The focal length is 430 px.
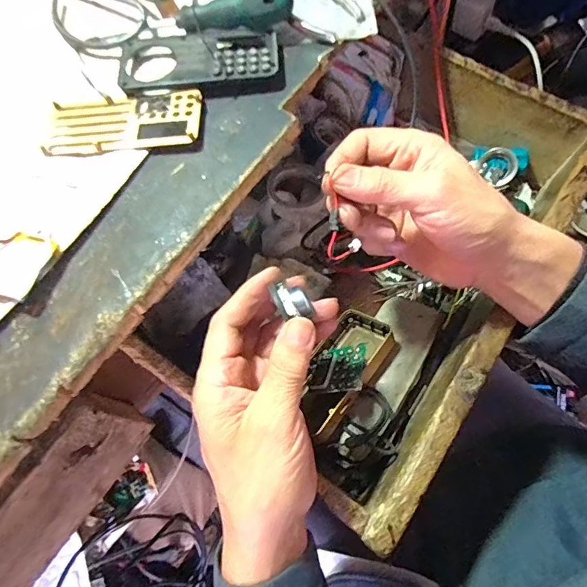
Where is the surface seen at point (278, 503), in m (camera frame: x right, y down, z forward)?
(-0.008, 0.110, 0.228)

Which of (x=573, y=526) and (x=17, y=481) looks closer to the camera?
(x=17, y=481)

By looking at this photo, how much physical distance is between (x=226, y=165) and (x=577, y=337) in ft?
0.837

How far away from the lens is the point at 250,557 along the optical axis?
0.750 feet

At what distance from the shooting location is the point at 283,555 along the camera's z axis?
242 mm

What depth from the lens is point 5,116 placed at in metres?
0.299

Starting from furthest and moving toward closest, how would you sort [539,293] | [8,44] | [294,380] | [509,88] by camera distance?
[509,88] > [8,44] > [539,293] > [294,380]

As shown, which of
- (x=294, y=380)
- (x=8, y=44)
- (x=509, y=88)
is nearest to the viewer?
(x=294, y=380)

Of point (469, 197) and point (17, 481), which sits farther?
point (17, 481)

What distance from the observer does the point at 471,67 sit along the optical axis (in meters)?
0.399

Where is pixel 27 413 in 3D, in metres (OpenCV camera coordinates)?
(-0.137, 0.062, 0.224)

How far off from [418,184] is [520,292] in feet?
0.338

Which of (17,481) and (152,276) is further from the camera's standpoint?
(17,481)

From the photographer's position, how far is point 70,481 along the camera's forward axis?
33.1 centimetres

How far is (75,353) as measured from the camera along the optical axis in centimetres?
23.4

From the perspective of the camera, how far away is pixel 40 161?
0.927 feet

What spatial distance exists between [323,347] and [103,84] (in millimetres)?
263

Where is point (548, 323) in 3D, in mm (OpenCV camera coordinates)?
(172, 20, 292)

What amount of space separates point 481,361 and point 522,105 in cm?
25.1

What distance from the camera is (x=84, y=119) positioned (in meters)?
0.292

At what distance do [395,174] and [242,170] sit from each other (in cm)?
9.4

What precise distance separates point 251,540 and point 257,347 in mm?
112

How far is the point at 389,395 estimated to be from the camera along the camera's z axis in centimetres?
35.1
